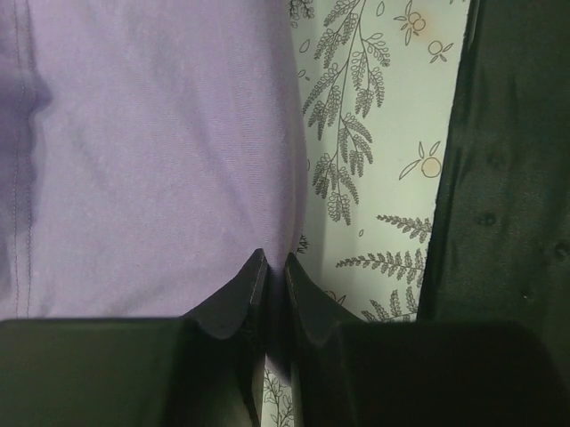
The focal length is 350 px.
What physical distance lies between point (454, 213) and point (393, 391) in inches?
5.25

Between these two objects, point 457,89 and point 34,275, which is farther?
point 34,275

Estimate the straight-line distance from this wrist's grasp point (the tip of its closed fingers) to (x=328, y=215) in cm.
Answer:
3.2

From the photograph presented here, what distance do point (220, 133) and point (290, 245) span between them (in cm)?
5.9

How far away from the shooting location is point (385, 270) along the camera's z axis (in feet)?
0.50

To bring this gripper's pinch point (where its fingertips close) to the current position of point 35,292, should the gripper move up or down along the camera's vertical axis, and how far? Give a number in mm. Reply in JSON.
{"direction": "down", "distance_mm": 24}

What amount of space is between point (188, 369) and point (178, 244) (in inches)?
5.13

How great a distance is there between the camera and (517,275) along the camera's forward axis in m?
0.14

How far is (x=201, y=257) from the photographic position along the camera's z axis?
0.533 ft

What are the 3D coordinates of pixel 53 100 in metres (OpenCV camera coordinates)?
(-0.127, -0.066, 0.196)

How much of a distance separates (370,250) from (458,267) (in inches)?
1.42

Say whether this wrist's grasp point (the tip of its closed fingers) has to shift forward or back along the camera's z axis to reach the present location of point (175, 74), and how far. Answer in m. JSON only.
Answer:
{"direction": "forward", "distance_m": 0.019}

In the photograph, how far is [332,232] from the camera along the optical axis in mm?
159

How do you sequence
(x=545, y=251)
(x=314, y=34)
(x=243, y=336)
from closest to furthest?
1. (x=243, y=336)
2. (x=545, y=251)
3. (x=314, y=34)

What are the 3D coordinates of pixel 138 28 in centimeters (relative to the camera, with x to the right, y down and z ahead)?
(-7.1, -9.6, 17.5)

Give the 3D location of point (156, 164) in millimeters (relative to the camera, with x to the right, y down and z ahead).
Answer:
(-61, -26, 173)

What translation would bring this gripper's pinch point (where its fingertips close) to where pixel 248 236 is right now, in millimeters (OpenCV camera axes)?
(-11, -10, 1)

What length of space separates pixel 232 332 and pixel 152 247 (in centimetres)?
11.9

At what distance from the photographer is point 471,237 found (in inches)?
5.65

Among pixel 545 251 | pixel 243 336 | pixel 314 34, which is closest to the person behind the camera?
pixel 243 336

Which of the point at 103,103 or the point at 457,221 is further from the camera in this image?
the point at 103,103

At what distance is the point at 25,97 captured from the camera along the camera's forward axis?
0.20m

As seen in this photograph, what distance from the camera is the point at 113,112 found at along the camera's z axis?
0.603ft

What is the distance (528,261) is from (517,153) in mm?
44

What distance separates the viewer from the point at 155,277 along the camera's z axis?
17.1 centimetres

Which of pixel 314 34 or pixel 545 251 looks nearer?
pixel 545 251

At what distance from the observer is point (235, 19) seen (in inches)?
6.02
